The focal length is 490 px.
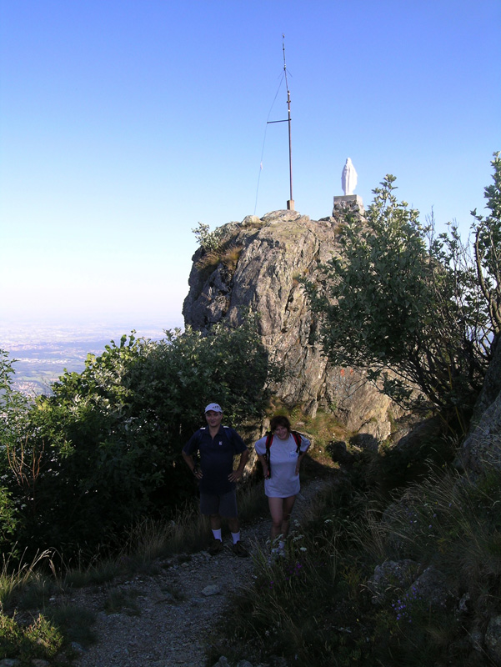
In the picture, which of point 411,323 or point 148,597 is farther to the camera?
point 411,323

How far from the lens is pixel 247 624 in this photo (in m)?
5.20

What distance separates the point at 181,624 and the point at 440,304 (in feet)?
19.5

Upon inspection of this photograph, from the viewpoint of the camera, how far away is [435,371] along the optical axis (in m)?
8.38

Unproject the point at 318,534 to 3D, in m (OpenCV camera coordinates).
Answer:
(0.95, 2.83, 6.90)

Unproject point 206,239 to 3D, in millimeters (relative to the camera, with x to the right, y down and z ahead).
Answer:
(-1804, -3830, 20000)

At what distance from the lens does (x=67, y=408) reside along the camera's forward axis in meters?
8.78

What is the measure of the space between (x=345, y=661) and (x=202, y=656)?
1.65 meters

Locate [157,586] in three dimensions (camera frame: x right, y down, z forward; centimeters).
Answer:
(-126, 342, 661)

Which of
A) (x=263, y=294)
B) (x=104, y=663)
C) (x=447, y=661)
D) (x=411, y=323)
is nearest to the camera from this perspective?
(x=447, y=661)

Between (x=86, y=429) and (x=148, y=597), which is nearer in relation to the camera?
(x=148, y=597)

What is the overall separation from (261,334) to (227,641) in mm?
9727

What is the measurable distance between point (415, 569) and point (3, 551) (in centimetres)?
605

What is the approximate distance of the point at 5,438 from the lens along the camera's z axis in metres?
7.62

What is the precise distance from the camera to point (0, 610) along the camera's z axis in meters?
5.50

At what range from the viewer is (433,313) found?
26.3ft

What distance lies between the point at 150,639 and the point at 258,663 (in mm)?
1430

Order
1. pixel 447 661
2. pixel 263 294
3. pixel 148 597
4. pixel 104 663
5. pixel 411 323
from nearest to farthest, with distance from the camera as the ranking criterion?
pixel 447 661, pixel 104 663, pixel 148 597, pixel 411 323, pixel 263 294

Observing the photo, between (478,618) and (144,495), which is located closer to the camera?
(478,618)

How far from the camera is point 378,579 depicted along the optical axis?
4793 millimetres

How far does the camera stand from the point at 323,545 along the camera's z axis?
6.68 m

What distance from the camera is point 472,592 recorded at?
12.7ft

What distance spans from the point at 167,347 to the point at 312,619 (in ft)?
23.7
